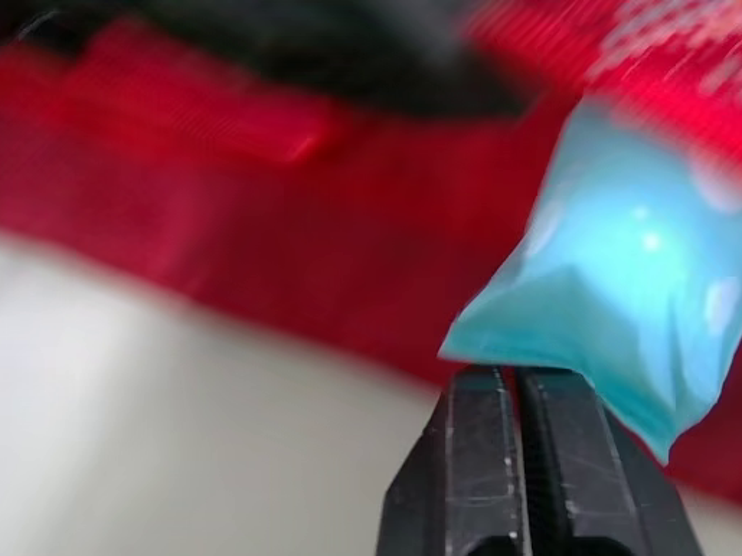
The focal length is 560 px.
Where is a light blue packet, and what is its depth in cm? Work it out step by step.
Pixel: (633, 274)
Edges: (524, 230), (741, 338)
Size in pixels = √((741 − 524)² + (338 − 230)²) = 242 px
Actual size ≈ 4.1 cm
Depth = focal length × actual size ÷ size in pixels = 560 × 4.1 ÷ 242 = 9.5 cm
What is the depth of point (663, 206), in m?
0.089
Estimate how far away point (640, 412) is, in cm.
9.0
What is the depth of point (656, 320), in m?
0.087
